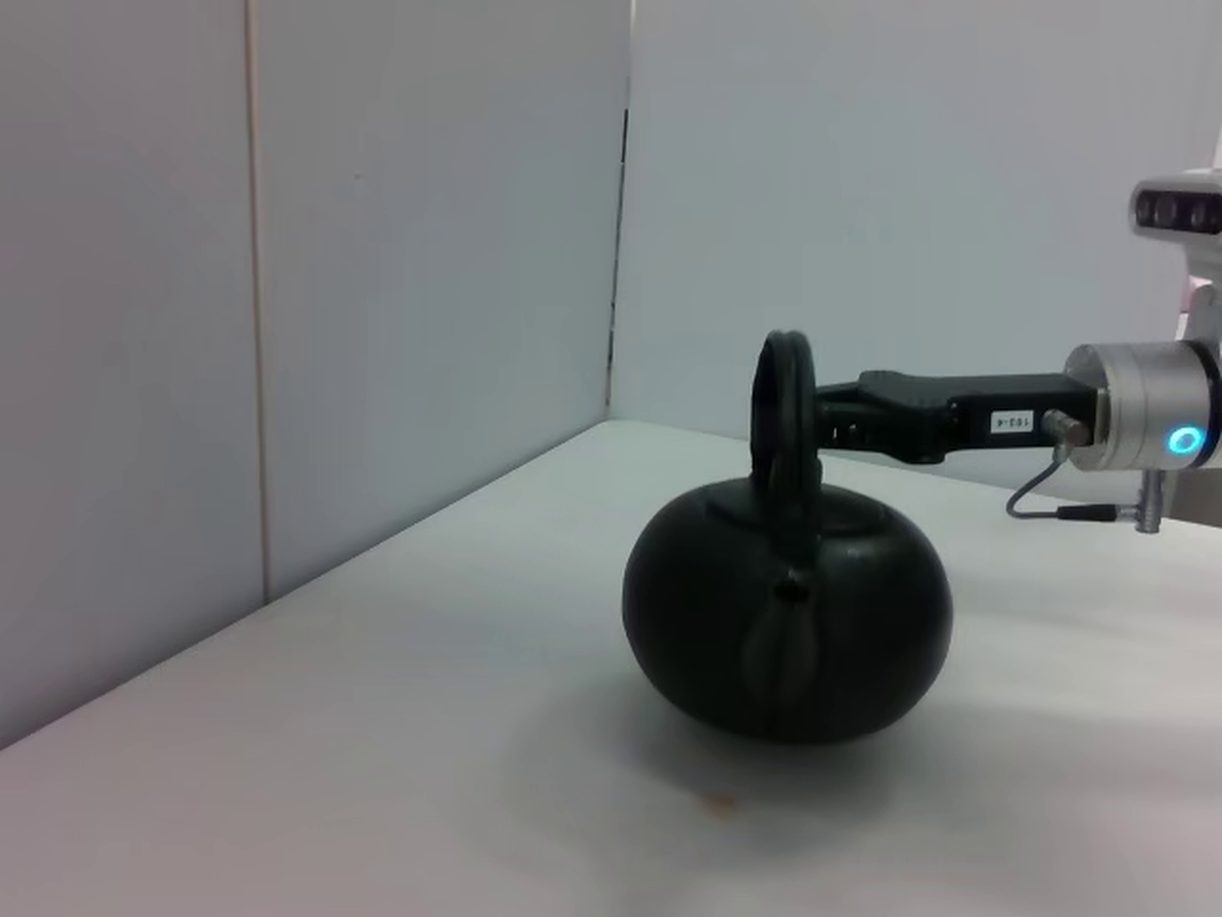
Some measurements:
(1) Guess the length of the arched handle located at (787, 472). A rough figure will do. Say it as you would aloud.
Solution: Nine centimetres.
(2) what depth is the arched handle located at (787, 472) at
A rough figure will do. Say it as you would aloud.
Solution: Forty-five centimetres.
